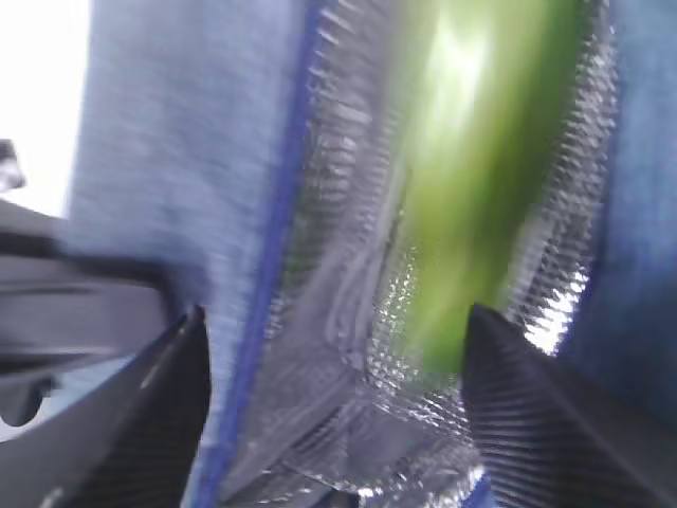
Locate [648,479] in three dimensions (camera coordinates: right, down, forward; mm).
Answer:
(36, 28, 60)

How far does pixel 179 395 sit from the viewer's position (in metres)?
0.100

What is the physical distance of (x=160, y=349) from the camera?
3.80 inches

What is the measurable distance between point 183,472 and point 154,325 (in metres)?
0.047

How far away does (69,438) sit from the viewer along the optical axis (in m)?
0.071

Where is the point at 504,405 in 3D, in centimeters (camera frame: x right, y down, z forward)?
(3.0, 3.2, 9.7)

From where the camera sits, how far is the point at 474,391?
4.42 inches

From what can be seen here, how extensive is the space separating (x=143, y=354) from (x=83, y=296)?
0.054 meters

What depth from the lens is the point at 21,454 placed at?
6.7cm

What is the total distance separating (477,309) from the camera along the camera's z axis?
0.115 metres

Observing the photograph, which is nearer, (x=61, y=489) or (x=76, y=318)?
(x=61, y=489)

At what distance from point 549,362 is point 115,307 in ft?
0.352

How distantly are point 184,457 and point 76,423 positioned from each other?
0.035m

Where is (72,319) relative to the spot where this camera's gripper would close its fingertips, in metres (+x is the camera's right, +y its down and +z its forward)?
(-0.071, -0.003, 0.019)

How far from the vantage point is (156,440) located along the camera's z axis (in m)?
0.089

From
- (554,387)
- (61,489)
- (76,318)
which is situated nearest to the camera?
(61,489)

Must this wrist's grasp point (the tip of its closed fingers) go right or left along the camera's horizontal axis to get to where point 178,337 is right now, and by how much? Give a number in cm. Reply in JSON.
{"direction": "left", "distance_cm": 3.1}

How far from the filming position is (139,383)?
0.283 ft

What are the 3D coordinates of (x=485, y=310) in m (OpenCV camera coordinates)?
(0.032, 0.017, 0.115)

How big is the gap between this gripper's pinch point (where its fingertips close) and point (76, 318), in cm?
7.2

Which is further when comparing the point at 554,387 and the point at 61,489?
the point at 554,387

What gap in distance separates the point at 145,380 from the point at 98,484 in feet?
0.069

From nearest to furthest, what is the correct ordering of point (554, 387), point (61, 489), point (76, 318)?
point (61, 489) < point (554, 387) < point (76, 318)

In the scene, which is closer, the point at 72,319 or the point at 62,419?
the point at 62,419

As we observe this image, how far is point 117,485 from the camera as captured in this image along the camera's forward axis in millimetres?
74

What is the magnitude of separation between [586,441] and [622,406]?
0.55 inches
